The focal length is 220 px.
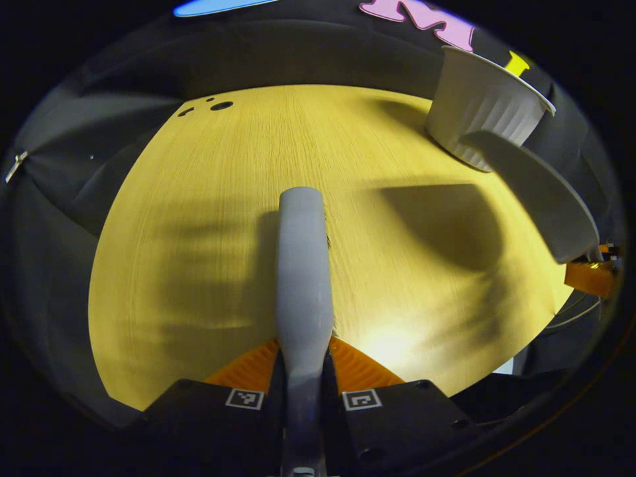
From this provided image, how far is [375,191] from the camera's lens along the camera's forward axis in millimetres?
233

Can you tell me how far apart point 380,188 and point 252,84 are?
0.489 metres

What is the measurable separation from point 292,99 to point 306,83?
14.8 cm

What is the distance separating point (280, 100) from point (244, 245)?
1.269 feet

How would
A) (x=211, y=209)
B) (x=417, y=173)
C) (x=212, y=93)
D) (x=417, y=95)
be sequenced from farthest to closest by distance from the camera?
1. (x=417, y=95)
2. (x=212, y=93)
3. (x=417, y=173)
4. (x=211, y=209)

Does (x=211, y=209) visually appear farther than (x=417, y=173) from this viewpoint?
No

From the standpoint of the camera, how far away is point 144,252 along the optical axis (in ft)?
0.571

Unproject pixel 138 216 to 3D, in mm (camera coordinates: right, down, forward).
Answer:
(-227, -33, 196)

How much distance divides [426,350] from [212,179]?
1.023 feet

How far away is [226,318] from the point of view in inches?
6.01

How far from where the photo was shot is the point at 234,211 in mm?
208

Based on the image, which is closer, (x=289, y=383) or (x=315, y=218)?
(x=289, y=383)

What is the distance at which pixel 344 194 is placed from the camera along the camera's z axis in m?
0.226

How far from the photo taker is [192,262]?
0.575ft

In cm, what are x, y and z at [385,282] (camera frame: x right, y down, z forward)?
(6.0, 4.4, 17.7)

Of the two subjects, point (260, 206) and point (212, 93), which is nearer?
point (260, 206)

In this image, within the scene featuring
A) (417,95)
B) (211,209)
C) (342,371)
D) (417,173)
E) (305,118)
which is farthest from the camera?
(417,95)

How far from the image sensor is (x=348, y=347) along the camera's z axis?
4.63 inches

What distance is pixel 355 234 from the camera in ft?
0.655

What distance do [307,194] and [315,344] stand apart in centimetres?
12.2

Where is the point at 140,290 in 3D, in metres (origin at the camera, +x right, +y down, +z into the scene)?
(-0.178, 0.059, 0.153)

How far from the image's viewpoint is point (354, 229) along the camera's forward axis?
0.202m

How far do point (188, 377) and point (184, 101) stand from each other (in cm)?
68.5
